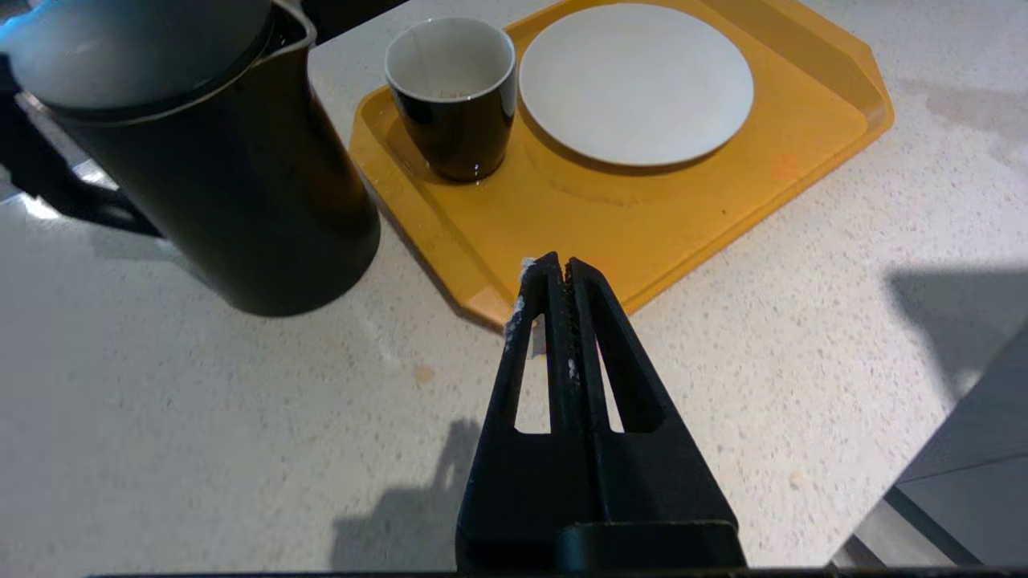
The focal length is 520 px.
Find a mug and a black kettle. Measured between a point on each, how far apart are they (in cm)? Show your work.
Mug: pixel (451, 77), depth ≈ 40.0 cm
Black kettle: pixel (165, 79), depth ≈ 22.6 cm
Gap in the image plane ≈ 12.7 cm
Depth gap = 40.0 - 22.6 = 17.4 cm
Total distance = √(gap in the image plane² + depth gap²) = √(12.7² + 17.4²) = 21.5 cm
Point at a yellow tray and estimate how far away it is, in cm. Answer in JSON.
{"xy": [644, 221], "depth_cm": 40.2}
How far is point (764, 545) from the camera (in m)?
0.30
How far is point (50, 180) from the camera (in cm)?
30.4
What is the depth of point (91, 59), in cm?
23.0
